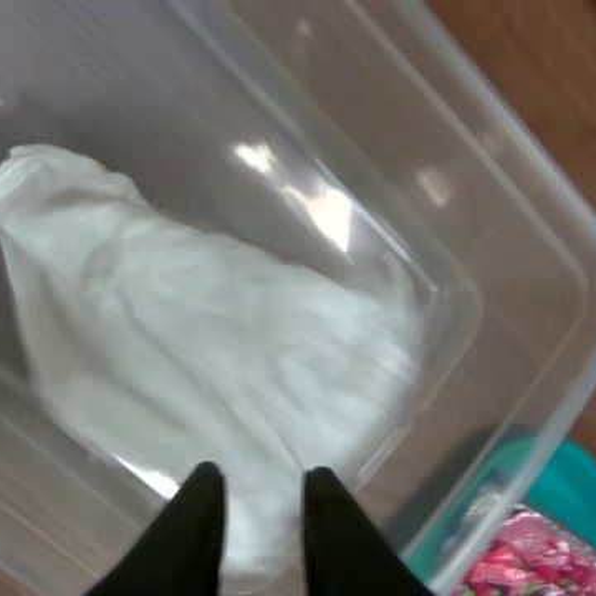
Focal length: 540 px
end effector approach offset of the teal tray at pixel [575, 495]: 14.4 centimeters
lateral correction for the teal tray: right by 16.9 centimeters
